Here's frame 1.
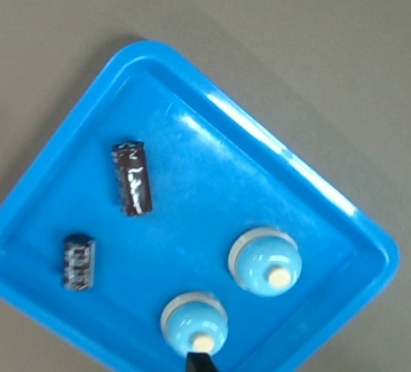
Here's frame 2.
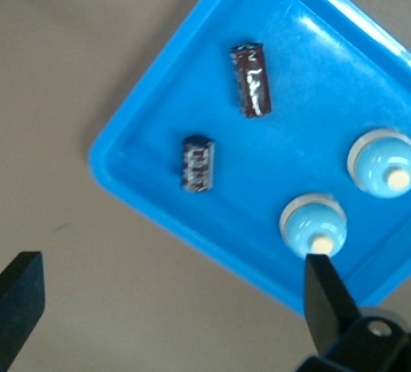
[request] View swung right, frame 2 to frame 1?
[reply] yes
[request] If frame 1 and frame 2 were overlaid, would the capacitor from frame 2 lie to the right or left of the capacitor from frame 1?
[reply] right
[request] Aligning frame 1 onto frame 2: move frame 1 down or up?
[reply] up
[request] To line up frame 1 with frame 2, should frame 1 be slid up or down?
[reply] up
